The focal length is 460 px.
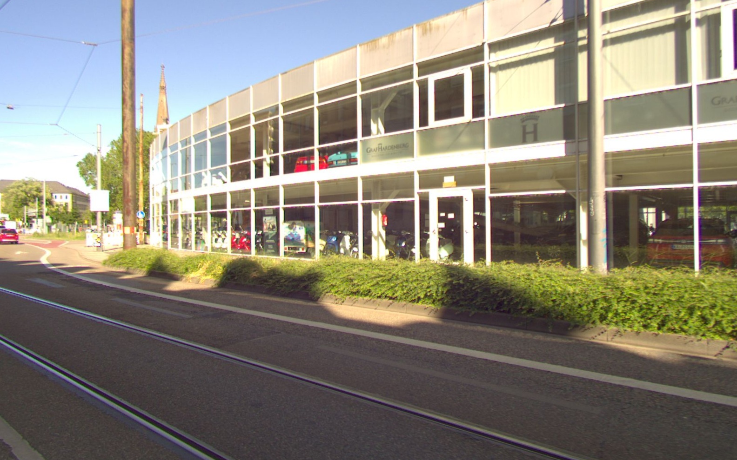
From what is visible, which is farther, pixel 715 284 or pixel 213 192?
pixel 213 192

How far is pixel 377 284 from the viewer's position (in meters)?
8.54

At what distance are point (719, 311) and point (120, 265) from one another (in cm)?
1672

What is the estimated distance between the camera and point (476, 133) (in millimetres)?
12602

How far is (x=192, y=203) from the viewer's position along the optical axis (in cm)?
2677

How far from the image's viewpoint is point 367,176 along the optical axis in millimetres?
15898

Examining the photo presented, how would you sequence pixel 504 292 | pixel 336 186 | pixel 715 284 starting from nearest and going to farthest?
pixel 715 284, pixel 504 292, pixel 336 186

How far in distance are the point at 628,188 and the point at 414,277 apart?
5598 mm

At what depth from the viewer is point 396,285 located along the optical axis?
27.1 ft

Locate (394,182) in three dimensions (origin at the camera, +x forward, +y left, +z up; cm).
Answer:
(1551, -84, 152)

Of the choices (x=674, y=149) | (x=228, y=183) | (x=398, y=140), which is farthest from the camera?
(x=228, y=183)

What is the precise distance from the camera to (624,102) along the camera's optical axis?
34.4 ft

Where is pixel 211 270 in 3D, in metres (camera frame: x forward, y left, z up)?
(12.32, 4.25, -1.06)

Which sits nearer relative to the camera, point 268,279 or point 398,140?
point 268,279

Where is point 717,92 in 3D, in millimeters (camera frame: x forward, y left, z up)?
(9538, -6804, 2620)

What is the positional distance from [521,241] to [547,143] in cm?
1582

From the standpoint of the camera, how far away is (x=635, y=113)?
10346 millimetres

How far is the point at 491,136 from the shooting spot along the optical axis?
12273mm

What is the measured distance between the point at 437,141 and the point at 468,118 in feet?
3.49

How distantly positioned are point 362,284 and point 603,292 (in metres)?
3.97

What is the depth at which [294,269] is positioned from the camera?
1025 centimetres

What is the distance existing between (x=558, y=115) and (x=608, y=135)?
3.98 ft

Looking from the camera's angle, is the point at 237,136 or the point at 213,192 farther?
the point at 237,136
